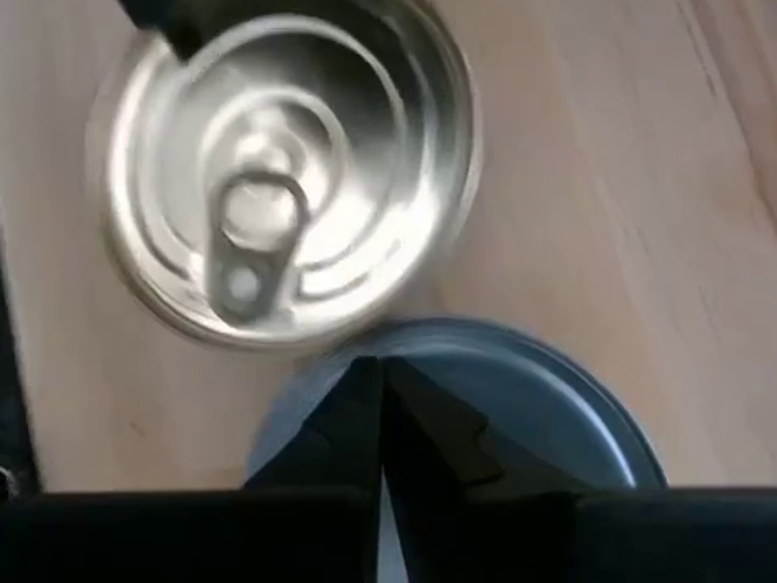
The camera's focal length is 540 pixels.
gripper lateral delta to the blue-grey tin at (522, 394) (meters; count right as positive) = 0.027
